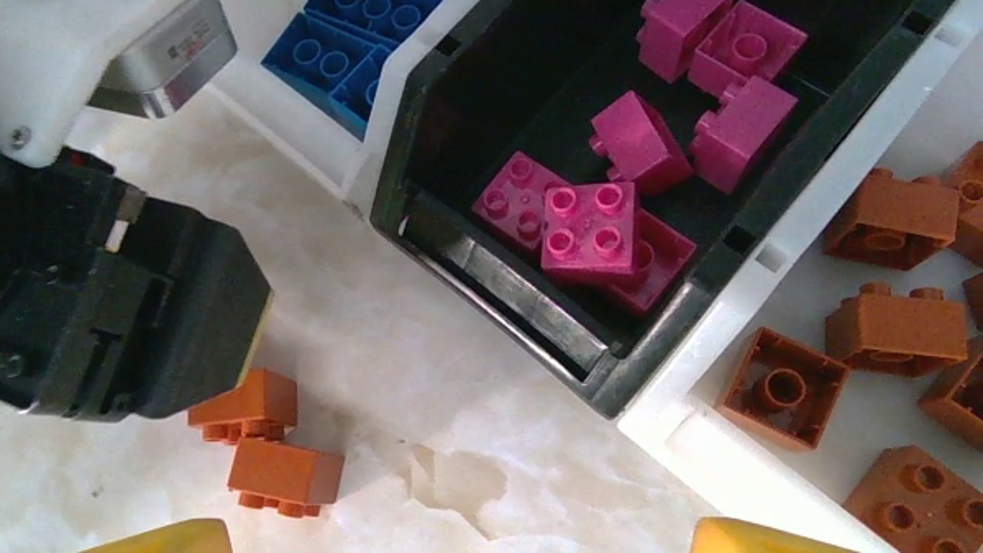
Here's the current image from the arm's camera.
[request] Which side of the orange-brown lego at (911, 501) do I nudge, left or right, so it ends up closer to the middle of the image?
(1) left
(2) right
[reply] (2) right
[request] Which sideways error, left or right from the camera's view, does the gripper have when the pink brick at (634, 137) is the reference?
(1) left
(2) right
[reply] (1) left
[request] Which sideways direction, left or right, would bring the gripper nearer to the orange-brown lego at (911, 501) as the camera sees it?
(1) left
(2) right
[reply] (2) right
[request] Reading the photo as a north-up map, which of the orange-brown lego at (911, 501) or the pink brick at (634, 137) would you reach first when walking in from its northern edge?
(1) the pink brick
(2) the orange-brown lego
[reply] (1) the pink brick
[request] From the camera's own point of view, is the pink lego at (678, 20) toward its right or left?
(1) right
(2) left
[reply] (1) right
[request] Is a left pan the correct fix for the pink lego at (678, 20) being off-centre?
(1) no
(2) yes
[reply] (1) no
